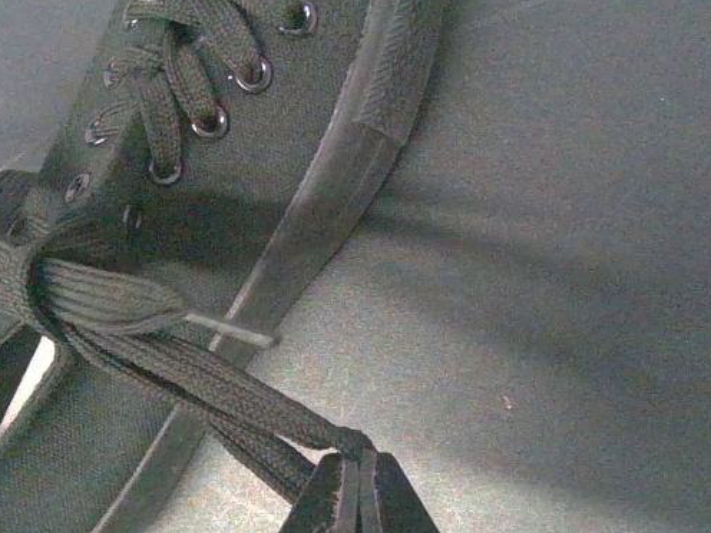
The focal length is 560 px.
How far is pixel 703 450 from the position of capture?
13.5cm

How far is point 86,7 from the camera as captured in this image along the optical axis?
208 mm

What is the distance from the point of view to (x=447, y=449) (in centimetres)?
15.3

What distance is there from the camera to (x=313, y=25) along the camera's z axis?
13.4cm

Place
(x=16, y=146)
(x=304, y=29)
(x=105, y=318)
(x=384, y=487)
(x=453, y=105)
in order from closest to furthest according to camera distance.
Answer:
(x=384, y=487) < (x=105, y=318) < (x=304, y=29) < (x=453, y=105) < (x=16, y=146)

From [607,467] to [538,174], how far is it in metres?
0.078

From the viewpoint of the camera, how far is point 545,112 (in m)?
0.153

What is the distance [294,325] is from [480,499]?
0.236 ft

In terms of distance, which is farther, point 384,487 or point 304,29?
point 304,29

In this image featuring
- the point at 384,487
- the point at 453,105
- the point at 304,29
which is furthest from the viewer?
the point at 453,105

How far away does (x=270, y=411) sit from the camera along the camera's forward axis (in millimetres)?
102

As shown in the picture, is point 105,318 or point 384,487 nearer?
point 384,487

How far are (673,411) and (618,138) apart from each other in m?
0.070

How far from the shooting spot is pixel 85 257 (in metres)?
0.122

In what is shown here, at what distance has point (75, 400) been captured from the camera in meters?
0.138

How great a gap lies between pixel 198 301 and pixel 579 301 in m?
0.099

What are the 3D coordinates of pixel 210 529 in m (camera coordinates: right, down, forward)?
(-0.046, 0.084, 0.174)

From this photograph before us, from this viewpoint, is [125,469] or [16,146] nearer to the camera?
[125,469]

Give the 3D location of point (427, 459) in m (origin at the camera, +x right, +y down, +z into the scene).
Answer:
(0.020, 0.054, 0.155)

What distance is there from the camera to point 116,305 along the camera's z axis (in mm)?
108

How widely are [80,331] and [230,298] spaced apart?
0.039m

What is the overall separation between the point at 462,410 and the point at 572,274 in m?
0.047

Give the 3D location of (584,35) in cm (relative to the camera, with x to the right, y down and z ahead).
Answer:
(6.1, -6.2, 15.2)
